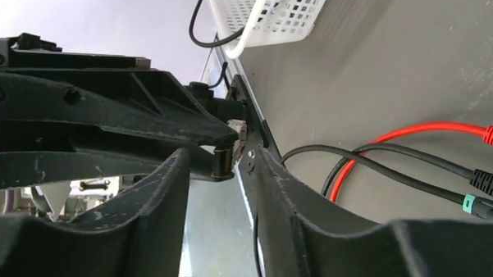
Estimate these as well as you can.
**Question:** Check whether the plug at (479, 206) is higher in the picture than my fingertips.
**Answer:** no

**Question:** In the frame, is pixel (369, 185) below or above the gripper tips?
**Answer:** below

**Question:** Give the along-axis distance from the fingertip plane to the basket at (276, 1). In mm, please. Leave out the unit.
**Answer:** 238

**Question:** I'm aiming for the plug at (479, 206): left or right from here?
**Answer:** right

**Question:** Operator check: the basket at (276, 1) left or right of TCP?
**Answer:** right

